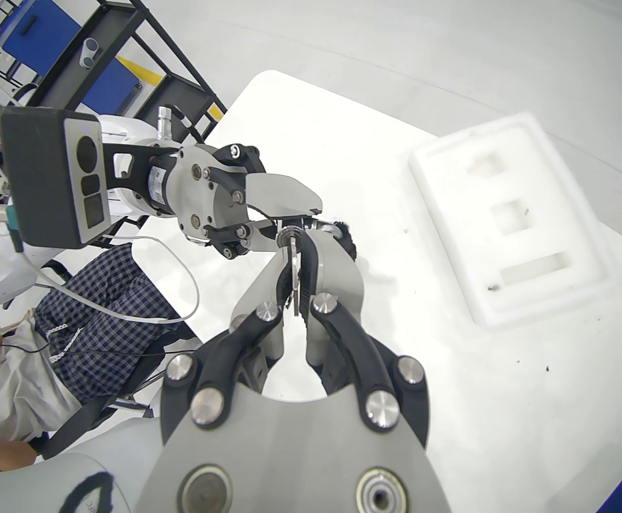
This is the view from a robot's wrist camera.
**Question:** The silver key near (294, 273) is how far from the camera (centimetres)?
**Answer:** 10.9 centimetres from the camera.

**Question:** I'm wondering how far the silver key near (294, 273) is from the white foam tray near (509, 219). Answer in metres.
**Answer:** My estimate is 0.406 metres.

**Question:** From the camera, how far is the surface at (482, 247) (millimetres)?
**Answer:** Maybe 345 millimetres.

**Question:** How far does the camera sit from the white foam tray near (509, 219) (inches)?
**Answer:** Close to 13.4 inches.

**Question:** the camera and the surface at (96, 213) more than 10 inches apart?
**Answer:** No

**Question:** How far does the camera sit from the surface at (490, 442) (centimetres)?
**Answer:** It's 31.1 centimetres away.

